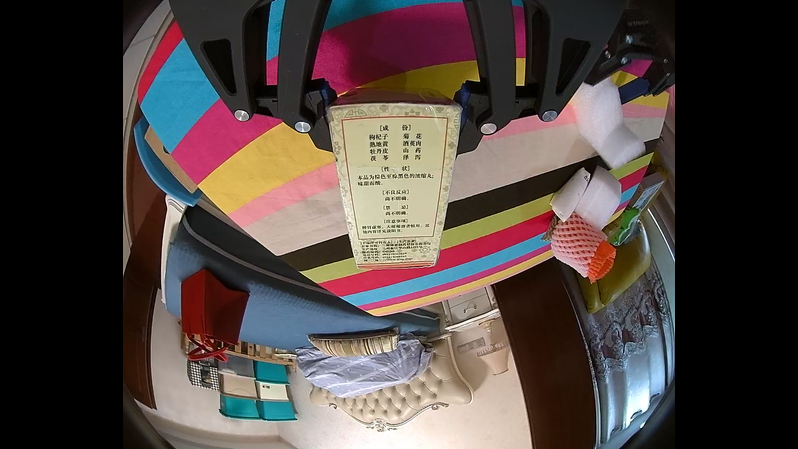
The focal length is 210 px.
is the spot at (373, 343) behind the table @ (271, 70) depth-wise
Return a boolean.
True
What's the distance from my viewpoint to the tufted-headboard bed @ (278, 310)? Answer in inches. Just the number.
27.6
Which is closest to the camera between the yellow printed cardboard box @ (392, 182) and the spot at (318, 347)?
yellow printed cardboard box @ (392, 182)
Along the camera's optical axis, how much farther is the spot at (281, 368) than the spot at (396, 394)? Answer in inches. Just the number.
24.6
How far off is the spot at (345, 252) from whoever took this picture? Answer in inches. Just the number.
9.5
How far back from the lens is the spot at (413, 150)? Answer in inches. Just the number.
3.3
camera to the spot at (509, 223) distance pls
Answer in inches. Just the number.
10.2
